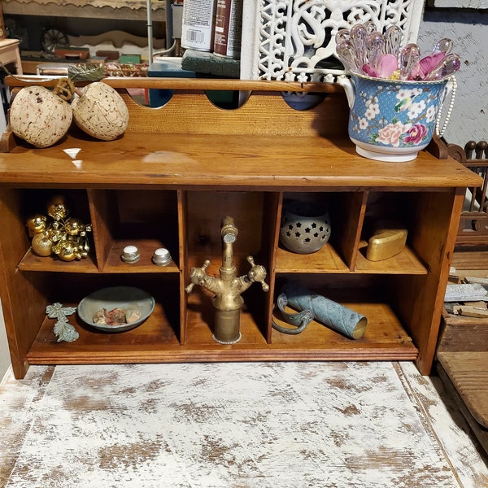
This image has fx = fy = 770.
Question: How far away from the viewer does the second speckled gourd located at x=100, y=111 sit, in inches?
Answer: About 49.6 in

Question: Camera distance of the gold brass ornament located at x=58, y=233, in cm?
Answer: About 130.8 cm

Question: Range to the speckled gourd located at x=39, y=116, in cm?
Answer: About 122.2 cm

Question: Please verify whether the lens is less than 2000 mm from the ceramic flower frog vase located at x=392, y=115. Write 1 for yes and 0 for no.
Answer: 1

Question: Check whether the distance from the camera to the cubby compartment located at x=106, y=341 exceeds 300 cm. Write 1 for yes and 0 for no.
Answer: 0

